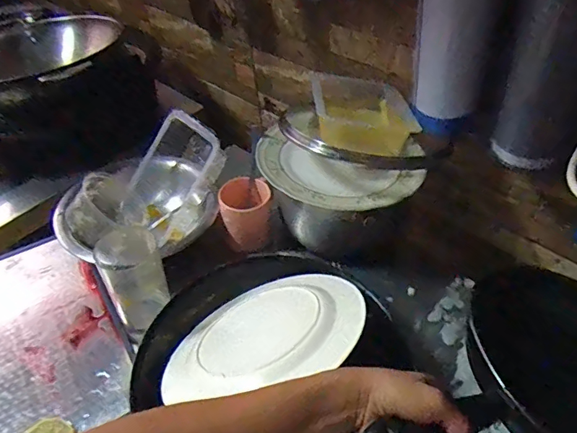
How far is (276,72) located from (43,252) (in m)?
0.543

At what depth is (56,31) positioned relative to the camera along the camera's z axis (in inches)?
40.33

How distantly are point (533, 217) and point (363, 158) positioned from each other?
31.1 cm

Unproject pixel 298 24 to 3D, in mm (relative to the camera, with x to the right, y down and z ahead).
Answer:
(17, -339, 809)

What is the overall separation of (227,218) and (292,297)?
0.639ft

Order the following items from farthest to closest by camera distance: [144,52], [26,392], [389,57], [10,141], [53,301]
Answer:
[144,52] > [10,141] > [389,57] > [53,301] > [26,392]

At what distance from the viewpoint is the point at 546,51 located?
477 millimetres

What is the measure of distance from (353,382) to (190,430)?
0.407 feet

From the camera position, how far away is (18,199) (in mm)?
921

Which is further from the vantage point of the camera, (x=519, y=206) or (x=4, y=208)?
(x=4, y=208)

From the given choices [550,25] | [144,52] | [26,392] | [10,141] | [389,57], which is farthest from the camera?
[144,52]

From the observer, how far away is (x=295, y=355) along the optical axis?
1.496 feet

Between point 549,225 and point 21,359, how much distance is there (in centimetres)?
74.6

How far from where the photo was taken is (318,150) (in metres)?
0.610

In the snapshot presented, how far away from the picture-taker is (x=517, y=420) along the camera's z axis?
1.700 ft

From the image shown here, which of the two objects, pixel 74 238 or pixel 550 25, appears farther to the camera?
pixel 74 238

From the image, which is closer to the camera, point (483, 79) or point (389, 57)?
point (483, 79)

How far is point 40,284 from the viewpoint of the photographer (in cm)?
65.9

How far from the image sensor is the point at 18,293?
65.0cm

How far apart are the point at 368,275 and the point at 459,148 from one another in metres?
0.233

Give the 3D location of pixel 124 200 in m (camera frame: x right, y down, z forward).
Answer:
(-0.274, -0.026, 0.765)

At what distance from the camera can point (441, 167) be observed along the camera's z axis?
2.205ft

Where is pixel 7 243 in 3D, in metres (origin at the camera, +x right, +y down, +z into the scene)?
(-0.518, 0.050, 0.844)
